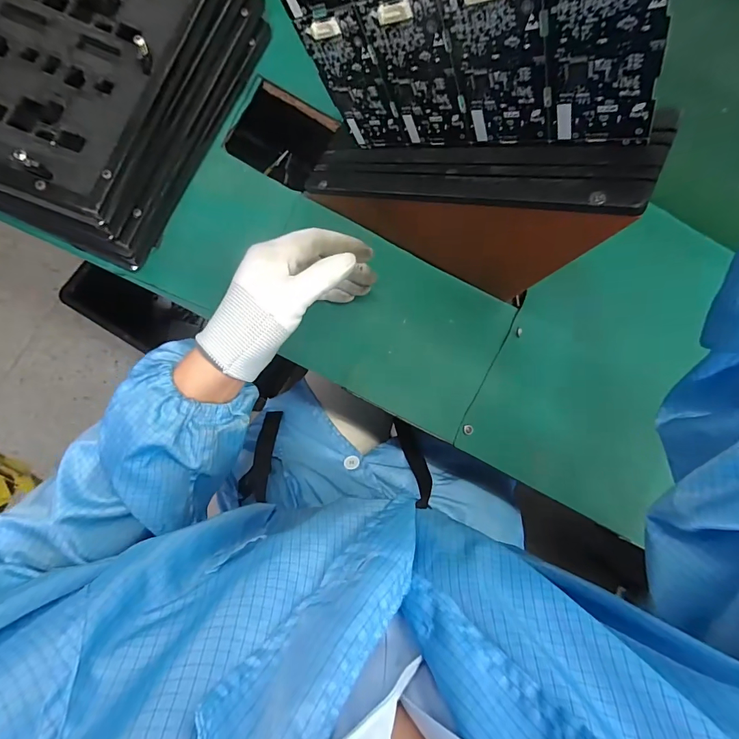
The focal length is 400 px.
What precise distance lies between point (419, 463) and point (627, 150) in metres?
0.36

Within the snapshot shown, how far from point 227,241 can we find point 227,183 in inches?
2.13

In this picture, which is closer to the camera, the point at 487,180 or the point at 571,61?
the point at 571,61

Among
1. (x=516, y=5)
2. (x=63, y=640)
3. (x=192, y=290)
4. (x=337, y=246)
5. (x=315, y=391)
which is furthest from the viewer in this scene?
(x=315, y=391)

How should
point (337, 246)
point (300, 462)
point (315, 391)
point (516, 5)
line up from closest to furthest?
point (516, 5), point (337, 246), point (300, 462), point (315, 391)

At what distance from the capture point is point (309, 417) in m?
0.54

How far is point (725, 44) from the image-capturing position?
1.999ft

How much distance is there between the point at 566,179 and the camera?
256 mm

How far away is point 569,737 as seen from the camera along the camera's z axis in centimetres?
15.2

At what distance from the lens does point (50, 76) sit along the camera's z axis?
299 millimetres

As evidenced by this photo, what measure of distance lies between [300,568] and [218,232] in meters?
0.31

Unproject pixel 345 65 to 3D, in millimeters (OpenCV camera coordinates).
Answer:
(-17, -222, 289)

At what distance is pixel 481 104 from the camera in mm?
267

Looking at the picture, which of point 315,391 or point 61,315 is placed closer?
point 315,391

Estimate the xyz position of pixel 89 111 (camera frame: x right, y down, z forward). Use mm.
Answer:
(-211, -195, 300)

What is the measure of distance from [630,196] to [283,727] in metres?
0.30

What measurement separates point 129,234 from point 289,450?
298mm

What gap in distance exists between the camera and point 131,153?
0.977 ft

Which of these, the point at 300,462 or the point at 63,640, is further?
the point at 300,462

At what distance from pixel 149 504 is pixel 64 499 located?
52 mm

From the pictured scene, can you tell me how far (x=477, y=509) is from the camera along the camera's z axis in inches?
20.12

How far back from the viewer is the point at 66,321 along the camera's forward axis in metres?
1.01

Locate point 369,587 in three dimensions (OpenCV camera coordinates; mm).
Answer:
(0, 107, 195)
